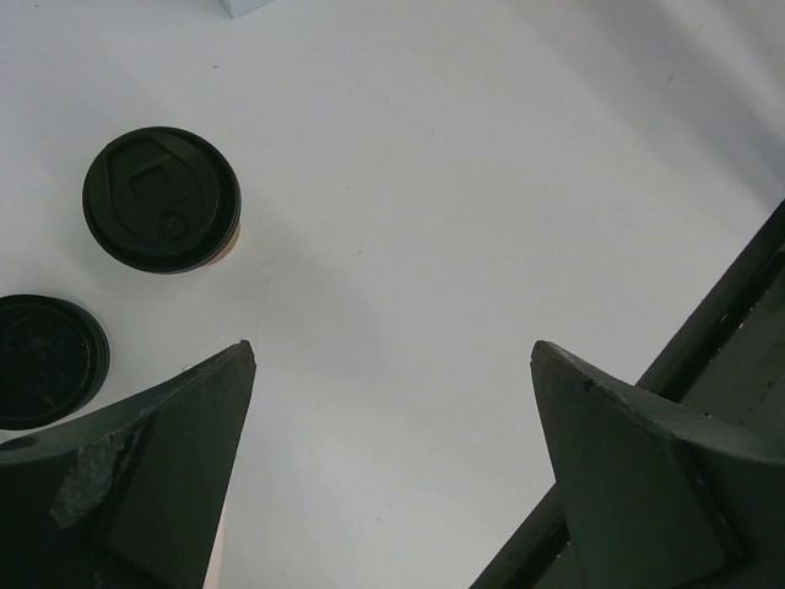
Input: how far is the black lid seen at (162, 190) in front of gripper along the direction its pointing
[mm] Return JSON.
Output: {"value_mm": 143}
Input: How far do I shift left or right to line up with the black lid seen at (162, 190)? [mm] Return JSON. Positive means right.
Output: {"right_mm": -134}
